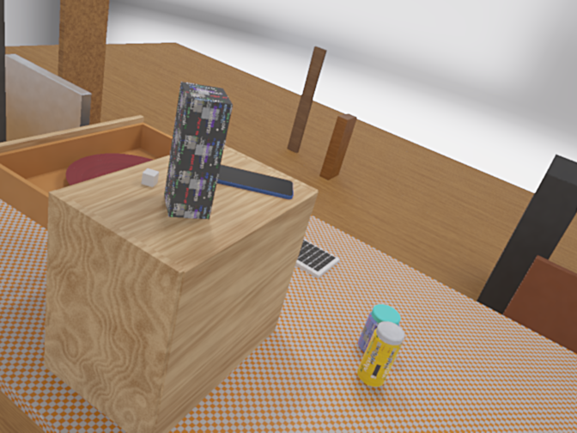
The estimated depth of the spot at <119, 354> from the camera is 810 mm.
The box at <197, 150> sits 749 mm from the camera.
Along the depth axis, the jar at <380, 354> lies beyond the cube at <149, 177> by 208 mm.
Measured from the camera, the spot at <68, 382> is 919 mm away.
